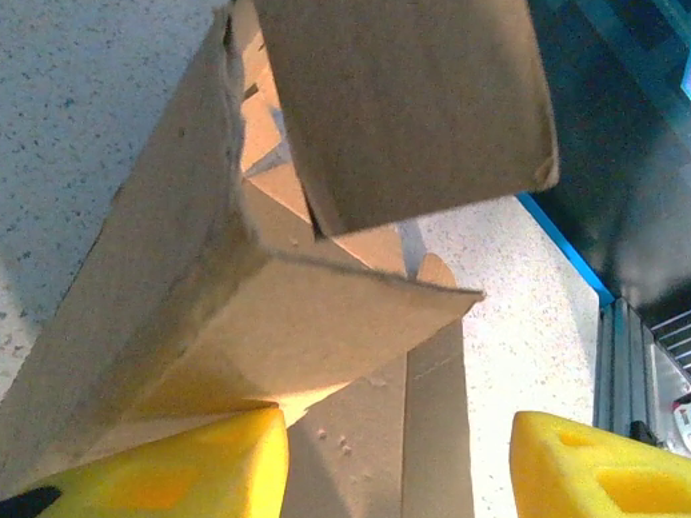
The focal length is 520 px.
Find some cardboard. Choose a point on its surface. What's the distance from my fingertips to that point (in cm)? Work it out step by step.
Where the fingertips would meet: pixel (397, 439), depth: about 9.3 cm
Cardboard: pixel (400, 39), depth: about 6.7 cm
Forward = object depth - fingertip depth = 6.7 - 9.3 = -2.6 cm
Right of the fingertips: about 0.0 cm
Down from the fingertips: about -6.1 cm
Distance = sqrt(forward^2 + right^2 + down^2) = sqrt((-2.6)^2 + 0.0^2 + (-6.1)^2) = 6.6 cm
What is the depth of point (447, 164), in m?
0.07
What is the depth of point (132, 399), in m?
0.07
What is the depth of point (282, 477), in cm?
9.2
